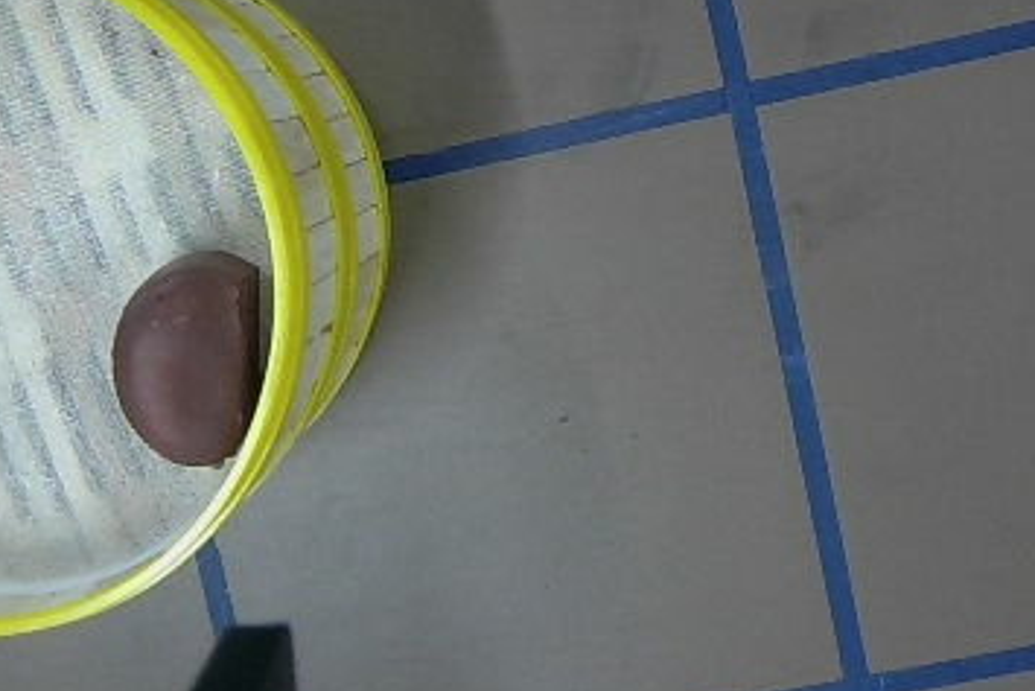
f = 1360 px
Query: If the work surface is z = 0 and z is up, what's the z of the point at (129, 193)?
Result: 0.09 meters
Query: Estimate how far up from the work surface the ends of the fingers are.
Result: 0.36 meters
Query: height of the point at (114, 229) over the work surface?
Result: 0.09 meters
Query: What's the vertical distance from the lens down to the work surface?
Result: 0.51 meters
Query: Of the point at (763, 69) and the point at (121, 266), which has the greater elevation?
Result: the point at (121, 266)
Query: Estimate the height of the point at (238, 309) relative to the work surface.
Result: 0.10 meters
